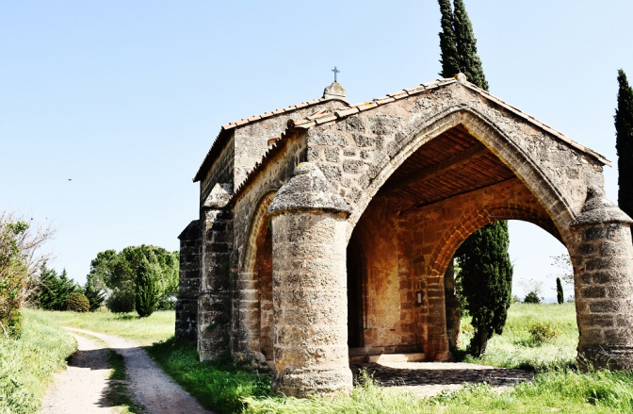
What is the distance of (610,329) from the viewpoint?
7.31 metres

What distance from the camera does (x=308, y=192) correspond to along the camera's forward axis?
6271mm

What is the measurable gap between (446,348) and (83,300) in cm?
2701

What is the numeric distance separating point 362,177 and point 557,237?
4452 mm

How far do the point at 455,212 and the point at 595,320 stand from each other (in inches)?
152

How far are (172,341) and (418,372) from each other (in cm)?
784

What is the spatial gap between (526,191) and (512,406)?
4.67m

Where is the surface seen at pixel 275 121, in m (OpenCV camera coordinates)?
(-0.96, -2.02, 12.20)

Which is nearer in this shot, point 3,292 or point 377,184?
point 377,184

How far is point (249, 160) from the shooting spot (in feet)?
38.6

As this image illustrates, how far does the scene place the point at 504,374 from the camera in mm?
9012

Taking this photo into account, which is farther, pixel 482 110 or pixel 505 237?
pixel 505 237

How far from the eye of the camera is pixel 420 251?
11.5 metres

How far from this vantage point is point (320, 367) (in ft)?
19.6

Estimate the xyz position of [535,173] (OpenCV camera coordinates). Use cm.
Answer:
(337, -51, 790)

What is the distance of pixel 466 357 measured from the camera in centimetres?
1117

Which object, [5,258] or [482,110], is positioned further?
[5,258]

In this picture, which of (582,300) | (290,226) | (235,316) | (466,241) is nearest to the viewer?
(290,226)

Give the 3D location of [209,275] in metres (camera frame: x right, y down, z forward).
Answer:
(-2.20, 1.42, 10.70)

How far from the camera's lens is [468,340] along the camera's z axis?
15.1 metres

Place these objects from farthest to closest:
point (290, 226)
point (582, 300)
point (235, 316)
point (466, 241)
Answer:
point (466, 241) → point (235, 316) → point (582, 300) → point (290, 226)

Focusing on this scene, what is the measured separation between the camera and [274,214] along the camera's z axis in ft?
20.9

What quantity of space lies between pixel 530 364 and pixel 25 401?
830cm
